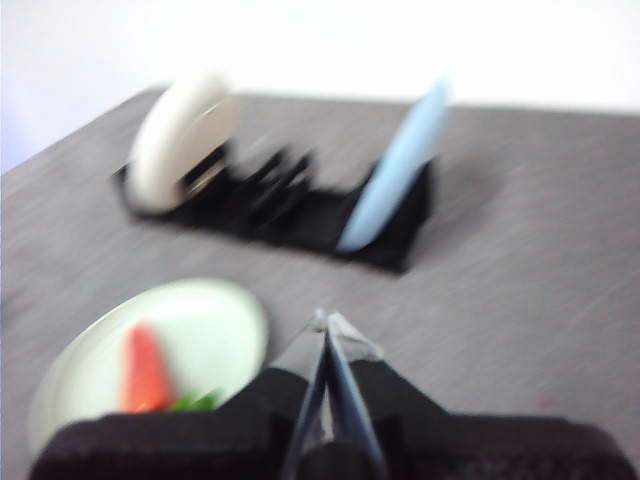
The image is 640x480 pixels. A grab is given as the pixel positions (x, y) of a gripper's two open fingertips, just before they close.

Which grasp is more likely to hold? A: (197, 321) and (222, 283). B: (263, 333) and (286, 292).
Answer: A

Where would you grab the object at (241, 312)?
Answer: [[193, 322], [229, 284]]

